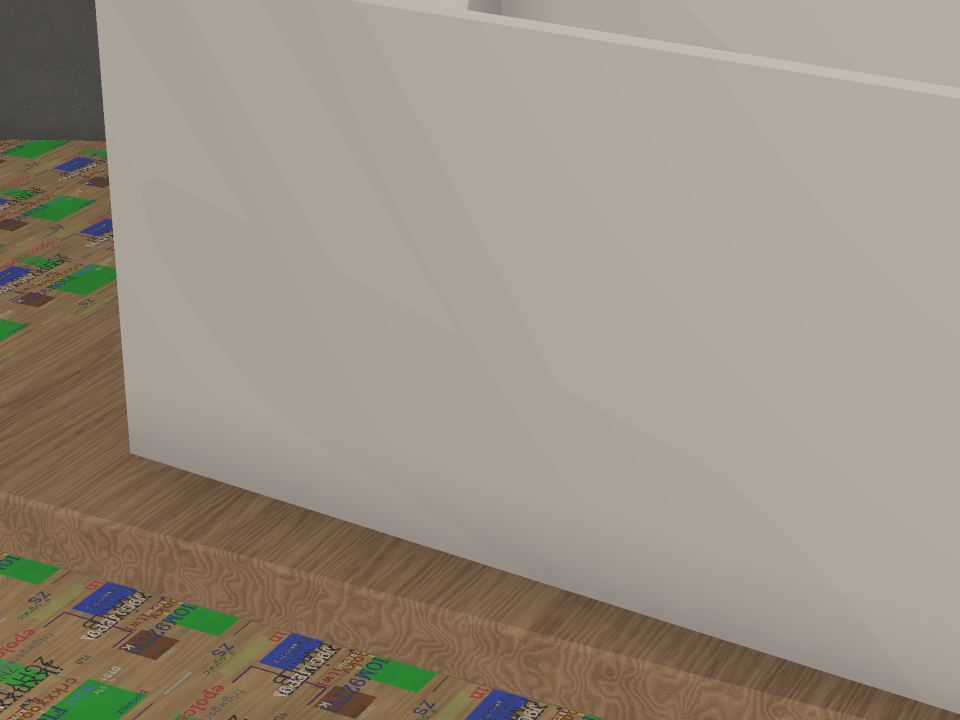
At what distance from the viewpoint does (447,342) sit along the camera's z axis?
0.802m

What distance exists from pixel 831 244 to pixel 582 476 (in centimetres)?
14.6

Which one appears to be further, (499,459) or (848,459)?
(499,459)

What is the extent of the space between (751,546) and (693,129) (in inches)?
6.11

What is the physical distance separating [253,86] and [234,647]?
4.656 ft

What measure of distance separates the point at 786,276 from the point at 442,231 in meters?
0.141

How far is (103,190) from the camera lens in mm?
3490

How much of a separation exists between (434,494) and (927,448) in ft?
0.702

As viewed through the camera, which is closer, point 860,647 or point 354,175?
point 860,647

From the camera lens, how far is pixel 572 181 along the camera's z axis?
74.5 cm

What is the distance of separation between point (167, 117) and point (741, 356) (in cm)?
26.3

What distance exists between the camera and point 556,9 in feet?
3.499

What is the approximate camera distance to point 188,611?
2.229 meters

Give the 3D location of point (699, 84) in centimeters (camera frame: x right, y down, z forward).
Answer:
(7.4, -9.3, 70.3)

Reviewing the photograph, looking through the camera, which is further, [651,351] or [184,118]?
[184,118]

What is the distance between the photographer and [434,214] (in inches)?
30.89

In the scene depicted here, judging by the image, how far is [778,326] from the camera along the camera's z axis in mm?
719

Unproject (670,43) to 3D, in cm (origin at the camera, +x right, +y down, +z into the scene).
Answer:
(6.5, -10.8, 71.5)

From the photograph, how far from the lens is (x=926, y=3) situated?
3.138ft

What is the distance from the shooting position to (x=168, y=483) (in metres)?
0.897

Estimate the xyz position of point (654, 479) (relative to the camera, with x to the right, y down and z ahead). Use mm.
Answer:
(64, 44, 770)
